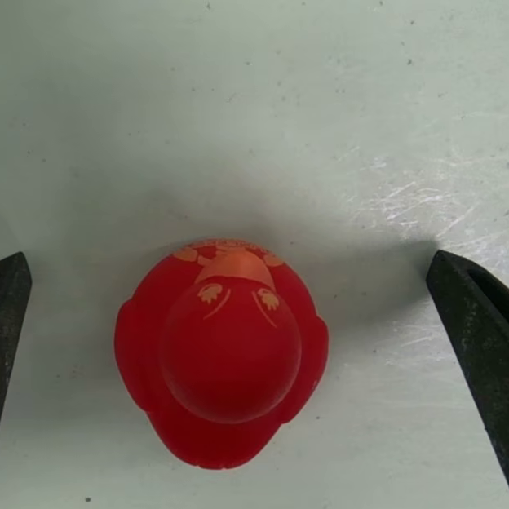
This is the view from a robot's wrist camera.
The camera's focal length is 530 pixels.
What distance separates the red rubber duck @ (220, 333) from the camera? Looking through the camera, the red rubber duck @ (220, 333) is about 86 mm away.
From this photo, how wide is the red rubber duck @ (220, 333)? For the red rubber duck @ (220, 333), the width is 44 mm.
